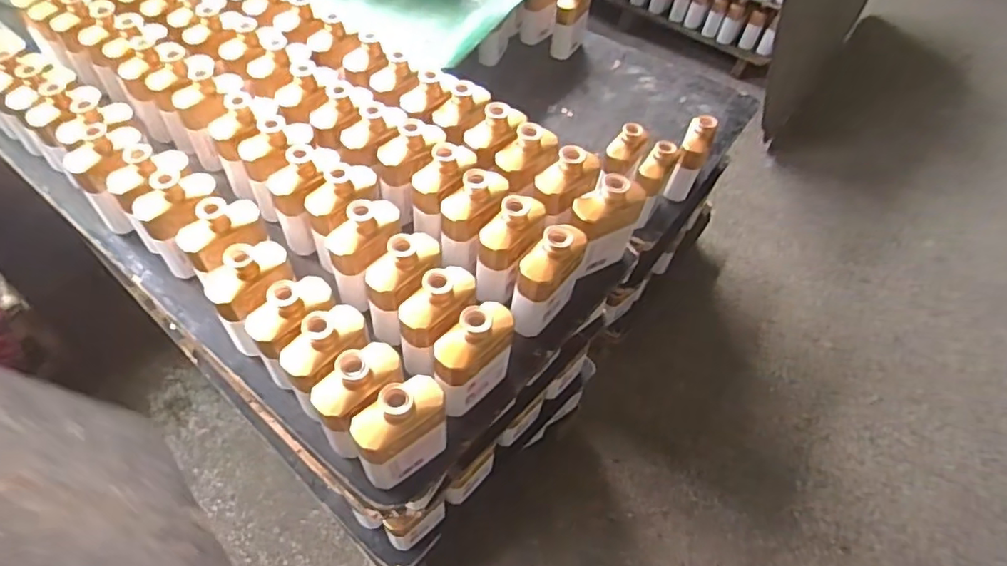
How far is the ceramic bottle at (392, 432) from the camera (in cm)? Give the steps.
Edges: (358, 458), (445, 400)
True size: about 12.9 cm
Apparent size = sqrt((445 - 358)^2 + (458 - 400)^2) = 105 px
Focal length: about 570 px
Depth = focal length * true size / apparent size = 570 * 12.9 / 105 = 70.0 cm
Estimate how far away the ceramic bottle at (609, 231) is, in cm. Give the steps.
Edges: (625, 177), (581, 277)
True size: about 17.2 cm
Apparent size = sqrt((625 - 581)^2 + (277 - 177)^2) = 109 px
Depth = focal length * true size / apparent size = 570 * 17.2 / 109 = 89.9 cm
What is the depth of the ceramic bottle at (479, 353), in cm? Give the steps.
Edges: (442, 387), (513, 316)
True size: about 13.3 cm
Apparent size = sqrt((513 - 442)^2 + (387 - 316)^2) = 100 px
Depth = focal length * true size / apparent size = 570 * 13.3 / 100 = 75.8 cm
